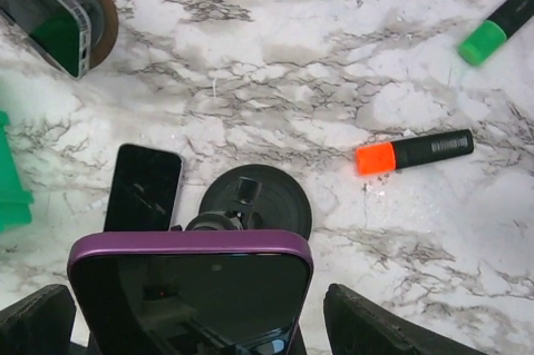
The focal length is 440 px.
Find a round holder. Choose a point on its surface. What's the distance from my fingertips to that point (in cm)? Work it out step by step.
Where the fingertips would meet: at (195, 296), depth ≈ 14.9 cm
Round holder: at (282, 207), depth ≈ 42.2 cm
Forward = object depth − fingertip depth = 42.2 − 14.9 = 27.3 cm
Right of the fingertips ≈ 7.3 cm
Down from the fingertips ≈ -5.0 cm
Distance = √(forward² + right² + down²) = √(27.3² + 7.3² + (-5.0)²) = 28.7 cm
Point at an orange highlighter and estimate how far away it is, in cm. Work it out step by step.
Position in the image: (414, 151)
Opposite edges: (357, 162), (472, 142)
Apparent span = √((472 − 357)² + (162 − 142)²) = 117 px
Actual span ≈ 10.6 cm
Distance from the camera = focal length × actual span / apparent span = 440 × 10.6 / 117 = 39.9 cm
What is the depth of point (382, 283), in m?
0.431
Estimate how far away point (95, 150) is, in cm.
46.2
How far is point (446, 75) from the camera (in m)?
0.412
